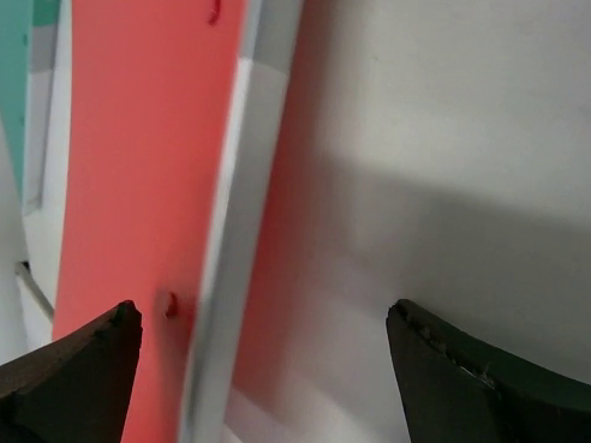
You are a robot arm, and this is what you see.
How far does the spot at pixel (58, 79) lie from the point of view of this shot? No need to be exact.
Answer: approximately 37 cm
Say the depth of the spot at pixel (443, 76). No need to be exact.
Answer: approximately 13 cm
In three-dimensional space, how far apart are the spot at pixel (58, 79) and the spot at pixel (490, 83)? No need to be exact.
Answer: approximately 36 cm
